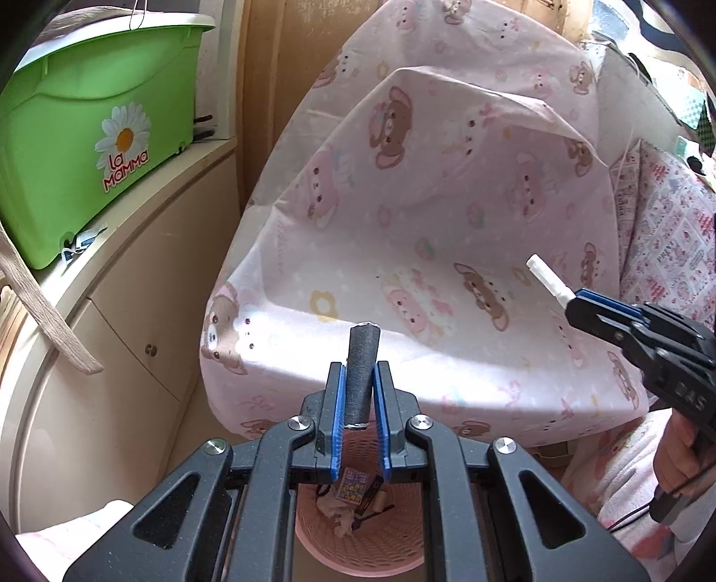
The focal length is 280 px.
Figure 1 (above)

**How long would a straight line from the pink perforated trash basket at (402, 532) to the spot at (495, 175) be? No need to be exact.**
571mm

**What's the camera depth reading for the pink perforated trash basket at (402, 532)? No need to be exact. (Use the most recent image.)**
349mm

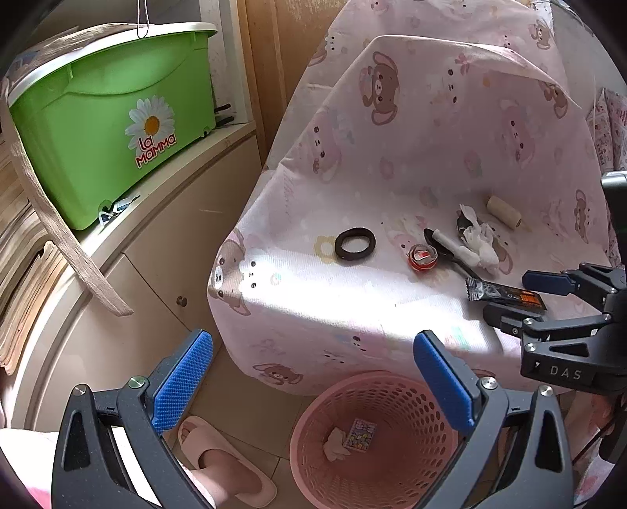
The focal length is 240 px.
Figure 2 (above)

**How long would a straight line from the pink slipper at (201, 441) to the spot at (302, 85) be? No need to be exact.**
686mm

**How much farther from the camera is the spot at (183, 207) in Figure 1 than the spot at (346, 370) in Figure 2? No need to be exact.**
52mm

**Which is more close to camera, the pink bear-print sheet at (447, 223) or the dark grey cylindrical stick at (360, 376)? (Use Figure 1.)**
the dark grey cylindrical stick

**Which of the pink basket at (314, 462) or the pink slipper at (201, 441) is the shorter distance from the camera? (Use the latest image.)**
the pink basket

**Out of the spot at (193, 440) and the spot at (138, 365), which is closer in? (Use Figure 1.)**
the spot at (138, 365)

